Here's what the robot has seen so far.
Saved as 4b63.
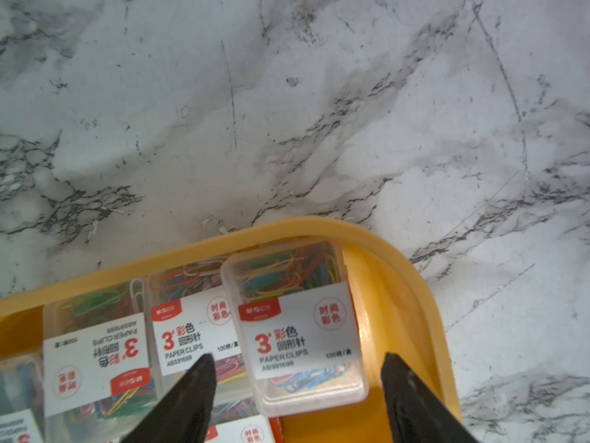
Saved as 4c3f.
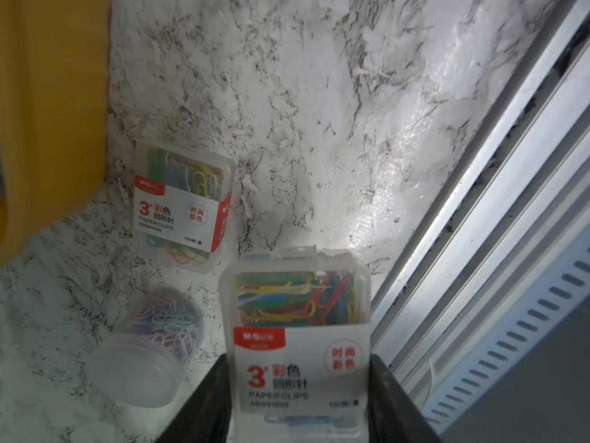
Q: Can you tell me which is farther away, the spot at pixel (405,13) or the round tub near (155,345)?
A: The round tub near (155,345).
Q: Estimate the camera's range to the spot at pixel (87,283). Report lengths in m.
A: 0.195 m.
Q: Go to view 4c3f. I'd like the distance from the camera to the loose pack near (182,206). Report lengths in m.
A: 0.141 m.
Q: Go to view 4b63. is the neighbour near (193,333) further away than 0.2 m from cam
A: Nope.
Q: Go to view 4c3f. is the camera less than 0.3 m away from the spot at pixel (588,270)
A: Yep.
